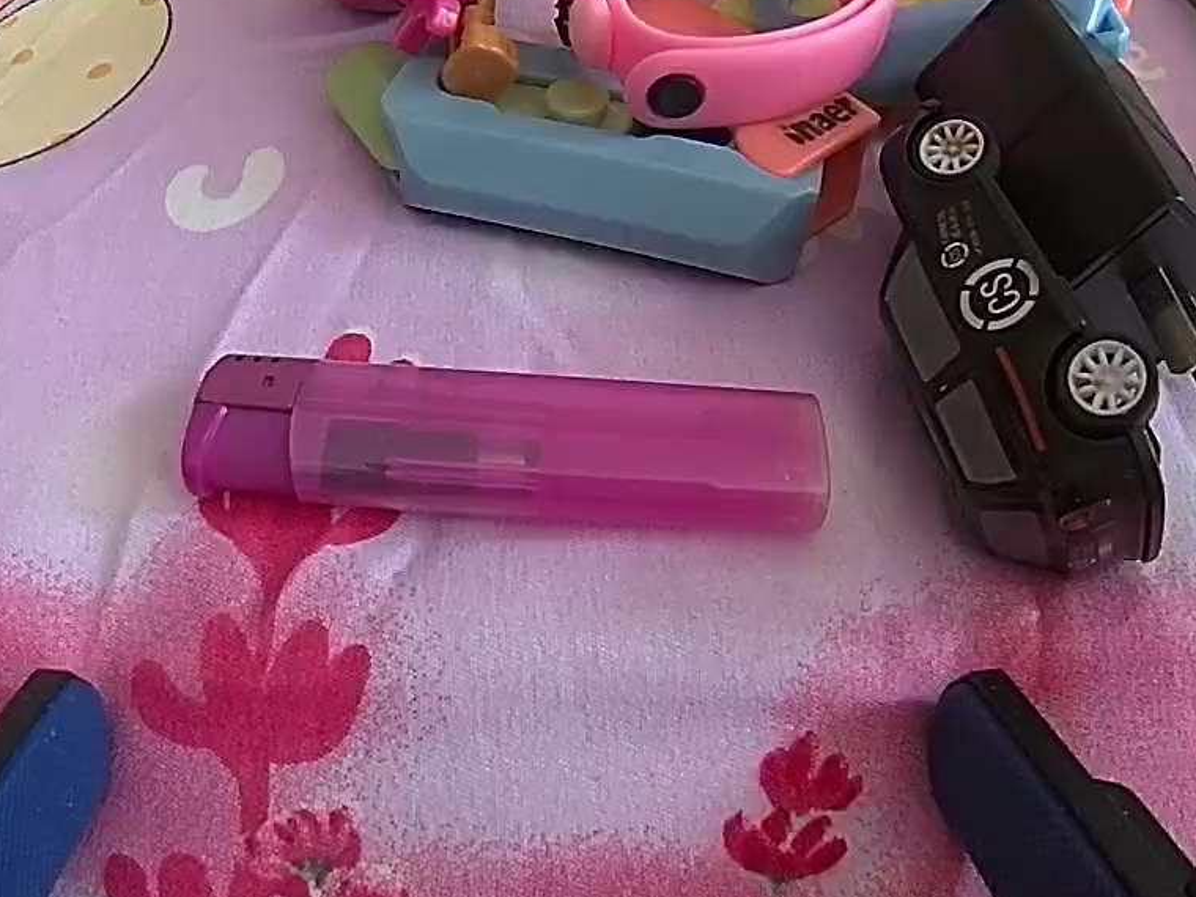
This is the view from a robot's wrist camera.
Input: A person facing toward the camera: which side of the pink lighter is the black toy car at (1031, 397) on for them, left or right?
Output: left
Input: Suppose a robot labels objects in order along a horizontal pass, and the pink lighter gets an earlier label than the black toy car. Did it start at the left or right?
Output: left
